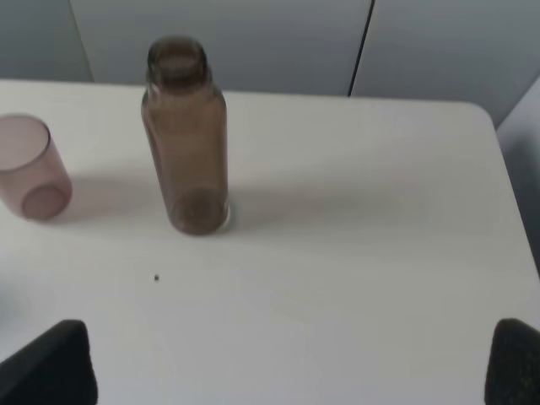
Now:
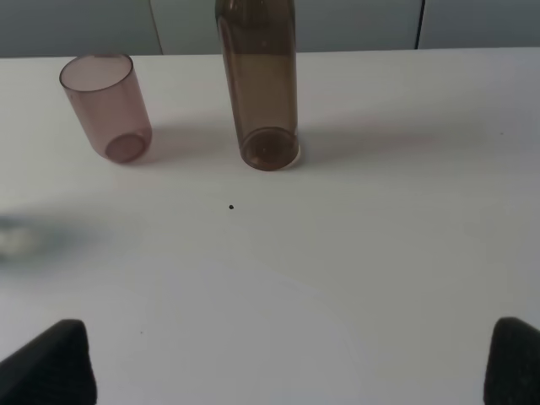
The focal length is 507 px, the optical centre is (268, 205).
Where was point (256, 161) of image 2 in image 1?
[183, 225]
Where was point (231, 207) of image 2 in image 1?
[156, 277]
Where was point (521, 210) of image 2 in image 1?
[430, 288]
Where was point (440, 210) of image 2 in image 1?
[358, 287]
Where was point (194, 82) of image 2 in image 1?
[118, 116]
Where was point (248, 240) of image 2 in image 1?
[174, 318]
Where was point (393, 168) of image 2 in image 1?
[318, 236]
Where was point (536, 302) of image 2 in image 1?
[434, 389]
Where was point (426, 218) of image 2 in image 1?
[345, 296]
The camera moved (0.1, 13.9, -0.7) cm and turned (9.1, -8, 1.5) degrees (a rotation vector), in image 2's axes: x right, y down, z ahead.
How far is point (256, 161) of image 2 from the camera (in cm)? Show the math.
In image 1: (183, 225)
Lens distortion: small
With the camera's turn undone = (183, 225) rotated by (-9.1, 8, -1.5) degrees = (255, 307)
Disparity in y = 307 - 161 = 146 px
Pixels from centre = 307 - 205 = 102 px
Depth = (focal length * move down - pixels from centre * move ahead) / disparity = (507 * 13.9 - 102 * (-0.7)) / 146 = (7047.3 - (-71.4)) / 146 = 7118.7 / 146 = 48.8 cm
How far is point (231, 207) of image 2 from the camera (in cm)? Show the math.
In image 1: (156, 277)
Lens distortion: small
With the camera's turn undone = (156, 277) rotated by (-9.1, 8, -1.5) degrees = (229, 362)
Disparity in y = 362 - 207 = 155 px
Pixels from centre = 362 - 205 = 157 px
Depth = (focal length * move down - pixels from centre * move ahead) / disparity = (507 * 13.9 - 157 * (-0.7)) / 155 = (7047.3 - (-109.9)) / 155 = 7157.2 / 155 = 46.2 cm
